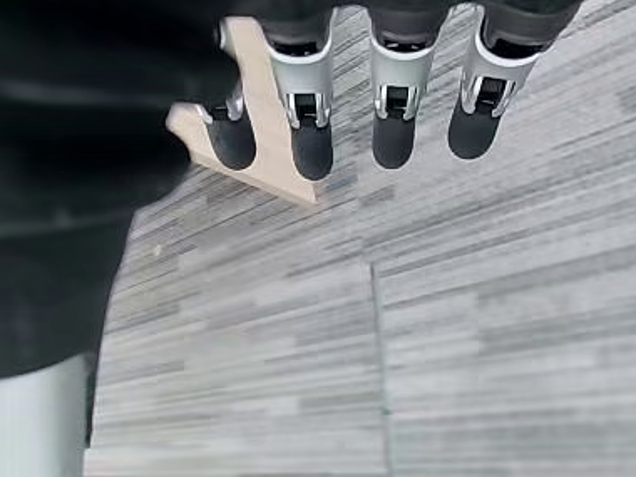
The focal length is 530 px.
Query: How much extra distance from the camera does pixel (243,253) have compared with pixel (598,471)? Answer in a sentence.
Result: Depth difference is 41.9 centimetres.
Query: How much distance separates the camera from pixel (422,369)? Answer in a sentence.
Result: Its depth is about 72.0 centimetres.
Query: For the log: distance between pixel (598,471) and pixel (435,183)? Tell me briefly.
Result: Straight line: 40.7 centimetres.
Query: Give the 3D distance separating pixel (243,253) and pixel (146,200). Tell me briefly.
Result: approx 93.3 centimetres
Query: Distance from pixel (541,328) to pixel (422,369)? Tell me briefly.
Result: Straight line: 16.4 centimetres.
